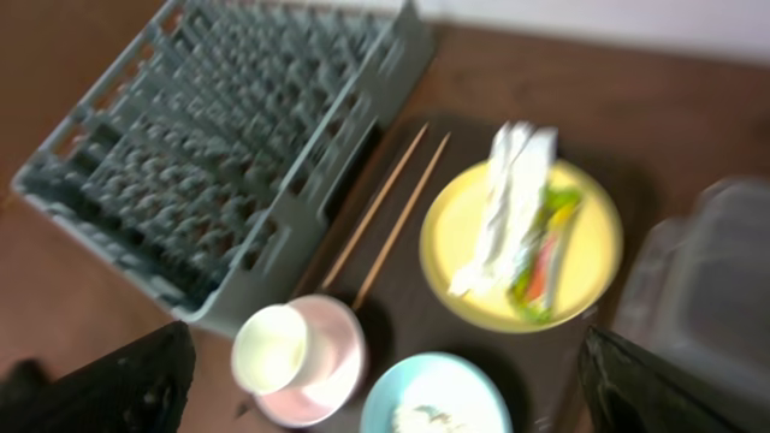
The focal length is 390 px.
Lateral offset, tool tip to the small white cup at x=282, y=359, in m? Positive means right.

-0.097

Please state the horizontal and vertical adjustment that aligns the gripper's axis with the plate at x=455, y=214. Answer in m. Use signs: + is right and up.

(+0.081, -0.111)

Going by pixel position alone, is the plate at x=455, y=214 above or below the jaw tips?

above

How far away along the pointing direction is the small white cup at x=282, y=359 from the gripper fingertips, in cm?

21.2

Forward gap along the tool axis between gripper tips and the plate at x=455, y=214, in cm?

32.9

